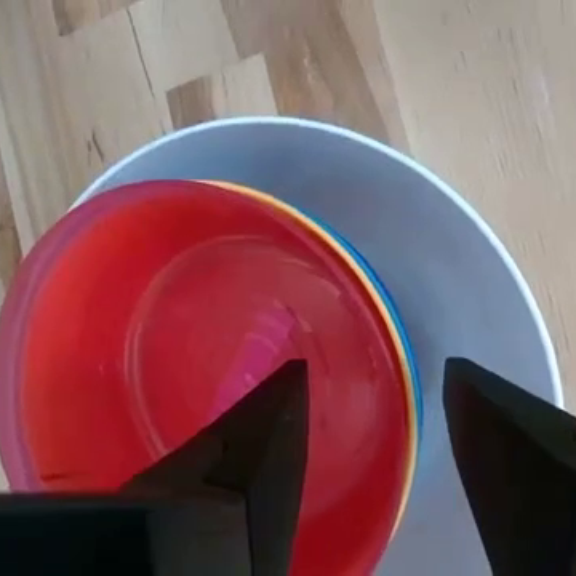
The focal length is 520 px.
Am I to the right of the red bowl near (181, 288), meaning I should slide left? Yes.
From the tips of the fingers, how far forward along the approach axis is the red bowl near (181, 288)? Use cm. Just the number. 4.9
